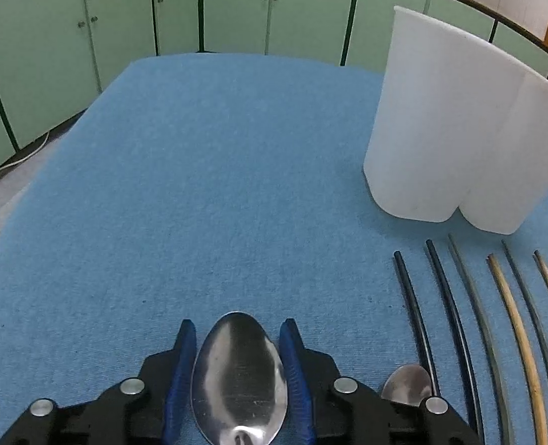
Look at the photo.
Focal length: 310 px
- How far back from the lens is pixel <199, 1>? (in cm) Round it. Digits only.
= 156
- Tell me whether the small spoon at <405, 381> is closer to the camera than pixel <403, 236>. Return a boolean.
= True
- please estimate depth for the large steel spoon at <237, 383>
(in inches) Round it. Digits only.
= 4
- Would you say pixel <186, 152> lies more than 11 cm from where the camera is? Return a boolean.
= True
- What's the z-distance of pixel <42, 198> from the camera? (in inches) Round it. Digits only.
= 7
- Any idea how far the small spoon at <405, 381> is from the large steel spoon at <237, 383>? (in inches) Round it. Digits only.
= 3
